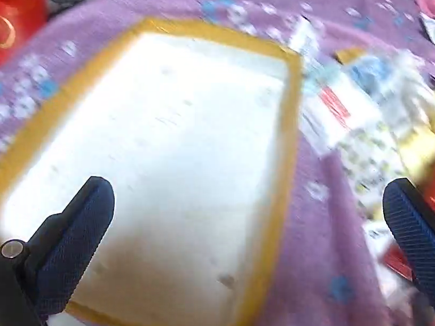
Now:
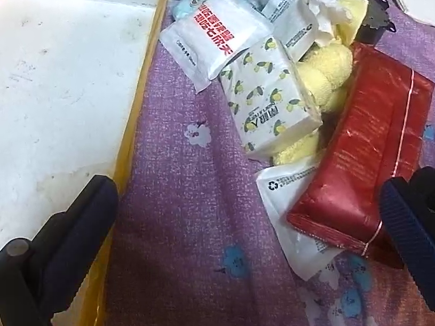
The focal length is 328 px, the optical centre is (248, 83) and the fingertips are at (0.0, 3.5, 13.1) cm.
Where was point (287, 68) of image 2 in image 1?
[394, 146]
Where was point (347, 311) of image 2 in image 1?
out of view
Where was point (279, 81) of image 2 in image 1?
[387, 155]
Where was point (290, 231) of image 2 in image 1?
[383, 271]
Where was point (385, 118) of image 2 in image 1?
out of view
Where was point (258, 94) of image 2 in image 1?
[370, 164]
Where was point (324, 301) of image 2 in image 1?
[400, 325]
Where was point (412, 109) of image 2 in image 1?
out of view
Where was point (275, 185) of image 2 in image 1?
[376, 234]
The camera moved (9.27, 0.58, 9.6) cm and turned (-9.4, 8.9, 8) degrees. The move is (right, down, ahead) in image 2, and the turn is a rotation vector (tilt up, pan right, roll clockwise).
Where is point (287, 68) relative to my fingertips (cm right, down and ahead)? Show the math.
Same point in image 1: (394, 146)
Lens distortion: too large to triangulate
Estimated depth ~ 22.3 cm
Right of the camera = (x - centre x) * depth / focal length = (287 - 248) * 22.3 / 328 = 2.7 cm
Down from the camera = (y - centre y) * depth / focal length = (68 - 83) * 22.3 / 328 = -1.0 cm
From the fingertips = (right, down, depth) - fingertips = (2.7, -1.0, 22.3) - (0.0, 3.5, 13.1) = (2.7, -4.5, 9.2) cm
Between the fingers? no
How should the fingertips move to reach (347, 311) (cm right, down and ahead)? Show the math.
Same point in image 1: out of view, so can't triangulate
Estimated depth ~ 15.8 cm
Right of the camera ~ 6.0 cm
Down from the camera ~ 13.9 cm
From the fingertips = (right, down, depth) - fingertips = (6.0, 13.9, 15.8) - (0.0, 3.5, 13.1) = (6.0, 10.4, 2.7) cm
Between the fingers? no
